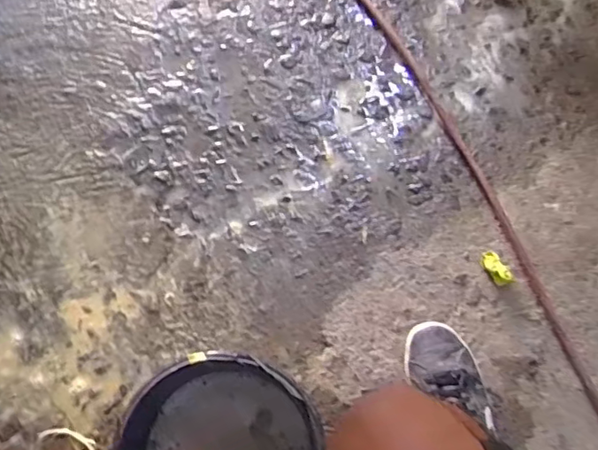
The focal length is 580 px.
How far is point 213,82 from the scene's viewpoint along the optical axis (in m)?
1.055

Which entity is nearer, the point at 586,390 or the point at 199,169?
the point at 586,390

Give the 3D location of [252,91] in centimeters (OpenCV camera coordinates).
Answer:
(-8.4, -24.0, 105.0)

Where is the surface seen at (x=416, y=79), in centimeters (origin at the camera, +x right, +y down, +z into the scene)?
(21.5, -26.7, 106.8)

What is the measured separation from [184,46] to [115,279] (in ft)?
1.488

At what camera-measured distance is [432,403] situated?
1.373 ft

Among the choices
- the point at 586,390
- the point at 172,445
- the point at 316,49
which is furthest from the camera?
the point at 316,49

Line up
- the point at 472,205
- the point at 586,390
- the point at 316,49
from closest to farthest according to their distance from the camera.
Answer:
1. the point at 586,390
2. the point at 472,205
3. the point at 316,49

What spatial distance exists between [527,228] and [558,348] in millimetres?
206

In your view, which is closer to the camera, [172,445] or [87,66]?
[172,445]

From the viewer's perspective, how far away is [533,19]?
1.175 metres

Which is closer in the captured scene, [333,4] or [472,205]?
[472,205]

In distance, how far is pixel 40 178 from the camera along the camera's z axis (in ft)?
3.229

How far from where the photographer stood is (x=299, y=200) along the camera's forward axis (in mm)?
983

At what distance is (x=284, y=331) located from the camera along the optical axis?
90.4cm

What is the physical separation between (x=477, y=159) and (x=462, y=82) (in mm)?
165

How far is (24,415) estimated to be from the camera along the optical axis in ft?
2.815

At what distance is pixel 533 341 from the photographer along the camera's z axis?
90.4 cm

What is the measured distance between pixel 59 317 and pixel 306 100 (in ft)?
1.819

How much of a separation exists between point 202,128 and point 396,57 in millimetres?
387

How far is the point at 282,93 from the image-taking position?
1.054 metres

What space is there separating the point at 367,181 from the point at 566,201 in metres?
0.343

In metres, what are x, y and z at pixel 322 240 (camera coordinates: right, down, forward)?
(0.039, 0.026, 0.963)
